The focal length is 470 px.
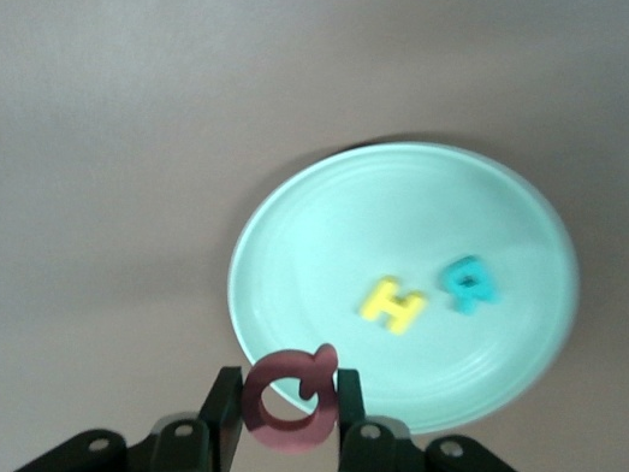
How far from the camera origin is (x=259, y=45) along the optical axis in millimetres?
245

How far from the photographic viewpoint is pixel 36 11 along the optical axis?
0.245 m

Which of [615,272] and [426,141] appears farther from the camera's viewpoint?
[615,272]

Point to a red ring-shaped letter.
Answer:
(290, 436)

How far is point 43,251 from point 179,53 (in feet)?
0.530

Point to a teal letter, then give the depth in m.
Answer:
[472, 284], 0.282 m

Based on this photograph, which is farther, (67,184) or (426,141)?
(67,184)

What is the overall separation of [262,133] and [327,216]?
0.200 ft

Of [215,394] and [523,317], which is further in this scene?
[523,317]

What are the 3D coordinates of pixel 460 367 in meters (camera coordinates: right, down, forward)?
(0.098, 0.089, 0.313)

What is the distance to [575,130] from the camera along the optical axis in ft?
0.825

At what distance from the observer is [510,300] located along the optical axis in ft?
0.946

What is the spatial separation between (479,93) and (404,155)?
5.1 cm

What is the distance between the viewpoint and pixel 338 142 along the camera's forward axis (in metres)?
0.263

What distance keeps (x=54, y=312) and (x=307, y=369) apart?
0.838 ft

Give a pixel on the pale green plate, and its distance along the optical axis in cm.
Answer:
(326,216), 27.7 cm

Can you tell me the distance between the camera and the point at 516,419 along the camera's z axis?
33.8cm

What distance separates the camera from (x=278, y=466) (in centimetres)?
37.4

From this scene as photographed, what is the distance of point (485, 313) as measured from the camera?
0.967 feet

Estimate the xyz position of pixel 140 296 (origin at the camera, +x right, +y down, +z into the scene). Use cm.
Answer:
(-11.8, 4.1, 31.5)
